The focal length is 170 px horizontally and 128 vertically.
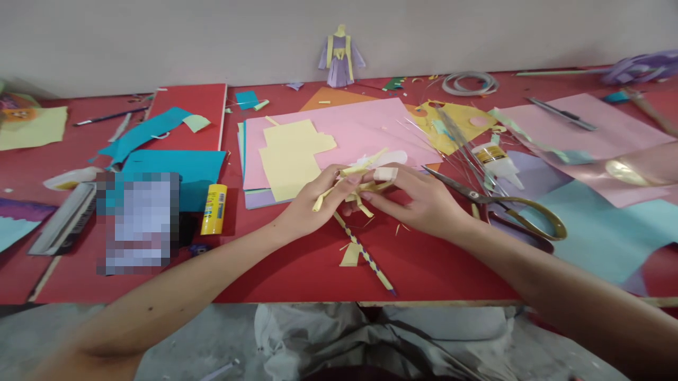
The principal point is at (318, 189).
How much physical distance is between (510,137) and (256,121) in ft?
1.534

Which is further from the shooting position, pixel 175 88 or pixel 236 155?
pixel 175 88

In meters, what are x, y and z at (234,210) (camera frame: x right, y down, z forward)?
(-0.132, 0.044, 0.260)

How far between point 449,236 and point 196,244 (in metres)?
0.321

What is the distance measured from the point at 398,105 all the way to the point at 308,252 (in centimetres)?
39.9

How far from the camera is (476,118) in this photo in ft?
1.015

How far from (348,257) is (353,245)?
2.1 centimetres

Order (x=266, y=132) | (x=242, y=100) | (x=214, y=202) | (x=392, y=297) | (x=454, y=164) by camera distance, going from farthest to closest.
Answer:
(x=242, y=100)
(x=266, y=132)
(x=454, y=164)
(x=214, y=202)
(x=392, y=297)

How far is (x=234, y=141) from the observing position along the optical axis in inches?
12.69

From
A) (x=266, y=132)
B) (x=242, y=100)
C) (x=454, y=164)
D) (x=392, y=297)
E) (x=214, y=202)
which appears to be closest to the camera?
(x=392, y=297)

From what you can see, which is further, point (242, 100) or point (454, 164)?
point (242, 100)

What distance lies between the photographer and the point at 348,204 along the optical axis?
214 mm

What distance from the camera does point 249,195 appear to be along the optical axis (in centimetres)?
26.6

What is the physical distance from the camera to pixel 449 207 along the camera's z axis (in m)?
0.163

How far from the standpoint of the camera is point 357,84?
376mm

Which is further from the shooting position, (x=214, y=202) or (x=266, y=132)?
(x=266, y=132)

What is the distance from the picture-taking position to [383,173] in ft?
0.554

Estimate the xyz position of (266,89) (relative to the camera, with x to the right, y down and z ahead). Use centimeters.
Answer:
(-12.1, -30.7, 38.4)

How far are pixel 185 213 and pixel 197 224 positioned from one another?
0.033 meters

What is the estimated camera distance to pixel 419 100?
34.4 cm

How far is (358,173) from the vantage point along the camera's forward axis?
18.8 cm

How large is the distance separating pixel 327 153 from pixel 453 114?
0.867 ft

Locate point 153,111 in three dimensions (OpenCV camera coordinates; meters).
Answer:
(-0.338, -0.212, 0.342)
